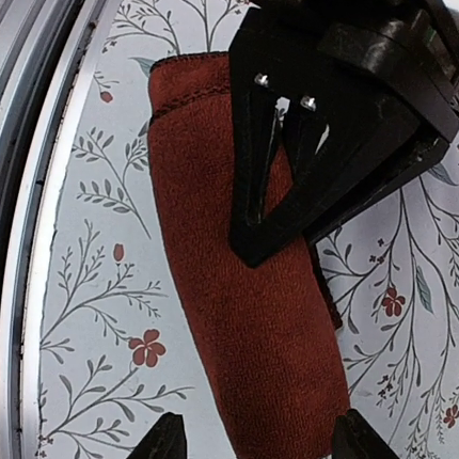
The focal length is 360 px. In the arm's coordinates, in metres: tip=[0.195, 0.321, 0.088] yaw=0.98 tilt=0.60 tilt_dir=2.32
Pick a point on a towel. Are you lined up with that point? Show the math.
Towel: at (264, 329)
Where the gripper would land if lowered straight down: (247, 402)
Gap right in the image ≈ 0.006 m
Gap up in the image ≈ 0.027 m
Image right, in the arm's axes = (cos(yaw), sin(yaw)) = (cos(0.98), sin(0.98)) = (0.557, 0.830)
Image up, in the arm's axes = (-sin(yaw), cos(yaw)) = (-0.830, 0.557)
Move = gap right × image right + gap up × image up = 0.006 × (0.557, 0.830) + 0.027 × (-0.830, 0.557) = (-0.019, 0.020) m
Goal = tip + move = (0.195, 0.321) + (-0.019, 0.020) = (0.176, 0.341) m
Distance to move = √((-0.019)² + 0.020²) = 0.028 m
Lined up (within 0.02 m)? 0.028 ≥ 0.02, so no
